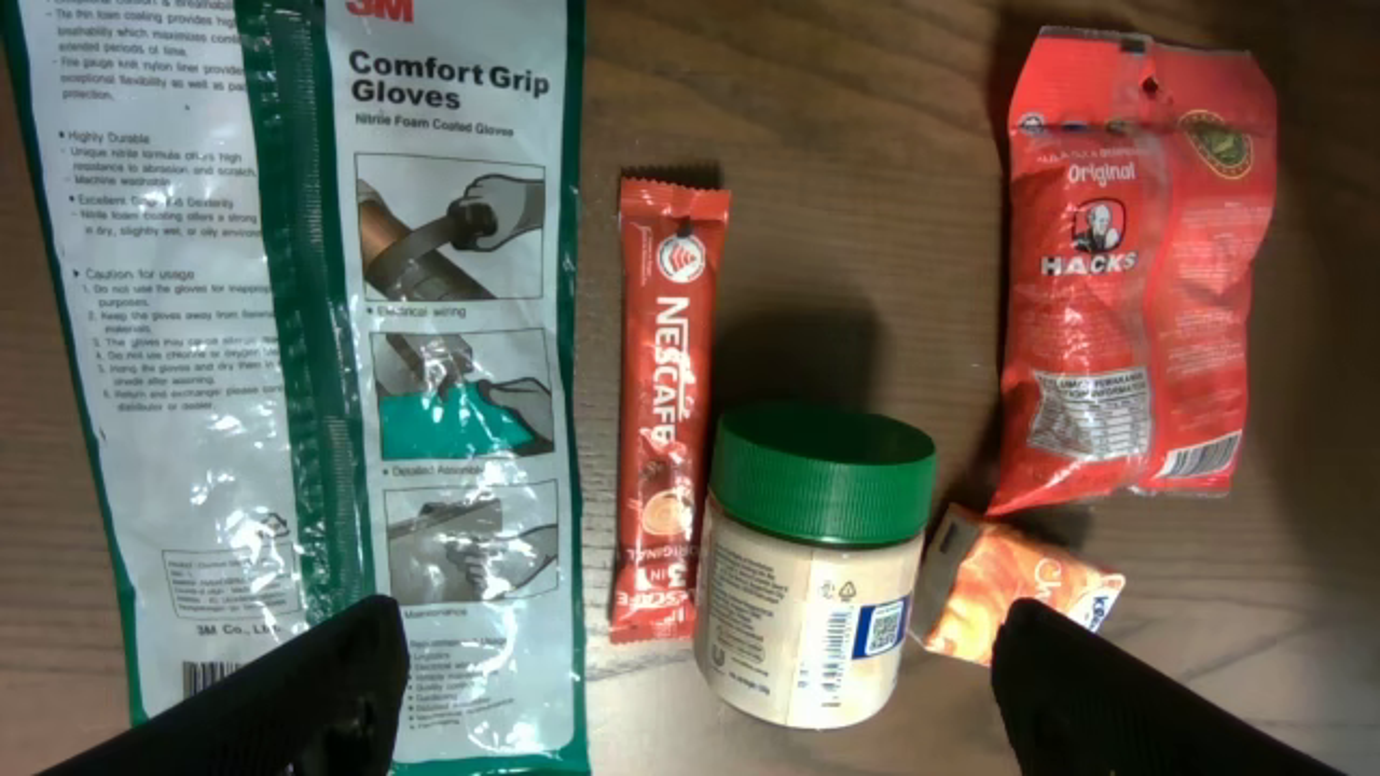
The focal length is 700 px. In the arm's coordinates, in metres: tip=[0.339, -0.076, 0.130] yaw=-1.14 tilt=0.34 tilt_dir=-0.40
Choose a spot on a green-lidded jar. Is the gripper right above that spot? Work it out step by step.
Green-lidded jar: pixel (822, 481)
Going straight down, the gripper lands at: (584, 396)
Gap right in the picture ≈ 0.054 m
Gap up in the picture ≈ -0.011 m
Picture right, in the arm's axes = (cos(yaw), sin(yaw)) = (cos(-1.14), sin(-1.14)) = (0.418, -0.909)
Picture up, in the arm's axes = (-sin(yaw), cos(yaw)) = (0.909, 0.418)
Move = gap right × picture right + gap up × picture up = 0.054 × (0.418, -0.909) + (-0.011) × (0.909, 0.418) = (0.013, -0.054) m
Goal = tip + move = (0.339, -0.076) + (0.013, -0.054) = (0.352, -0.130) m
Distance to move = √(0.013² + (-0.054)²) = 0.056 m
Lined up (within 0.02 m)? 0.056 ≥ 0.02, so no
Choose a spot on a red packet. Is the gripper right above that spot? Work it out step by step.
Red packet: pixel (673, 216)
Going straight down, the gripper lands at: (584, 396)
Gap right in the picture ≈ 0.027 m
Gap up in the picture ≈ 0.056 m
Picture right, in the arm's axes = (cos(yaw), sin(yaw)) = (cos(-1.14), sin(-1.14)) = (0.418, -0.909)
Picture up, in the arm's axes = (-sin(yaw), cos(yaw)) = (0.909, 0.418)
Move = gap right × picture right + gap up × picture up = 0.027 × (0.418, -0.909) + 0.056 × (0.909, 0.418) = (0.062, -0.001) m
Goal = tip + move = (0.339, -0.076) + (0.062, -0.001) = (0.401, -0.077) m
Distance to move = √(0.062² + (-0.001)²) = 0.062 m
Lined up (within 0.02 m)? 0.062 ≥ 0.02, so no
